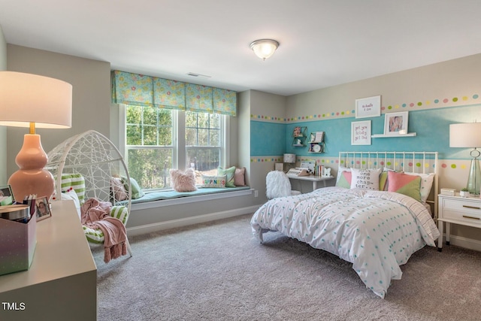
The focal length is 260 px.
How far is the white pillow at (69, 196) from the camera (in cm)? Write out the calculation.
Endpoints: (61, 193), (80, 215)
Real size: about 28.5 cm
Apparent size = sqrt((80 - 61)^2 + (215 - 193)^2) = 29 px
Depth = focal length * real size / apparent size = 260 * 28.5 / 29 = 255.5 cm
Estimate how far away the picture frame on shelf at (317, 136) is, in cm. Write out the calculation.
Endpoints: (309, 137), (324, 137)
Real size: about 26.4 cm
Apparent size = 324 - 309 = 15 px
Depth = focal length * real size / apparent size = 260 * 26.4 / 15 = 457.6 cm
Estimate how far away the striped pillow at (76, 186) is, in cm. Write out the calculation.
Endpoints: (80, 174), (80, 204)
Real size: about 31.9 cm
Apparent size = 204 - 174 = 30 px
Depth = focal length * real size / apparent size = 260 * 31.9 / 30 = 276.5 cm
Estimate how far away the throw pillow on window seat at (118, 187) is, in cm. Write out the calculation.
Endpoints: (119, 177), (119, 201)
Real size: about 31.5 cm
Apparent size = 201 - 177 = 24 px
Depth = focal length * real size / apparent size = 260 * 31.5 / 24 = 341.2 cm
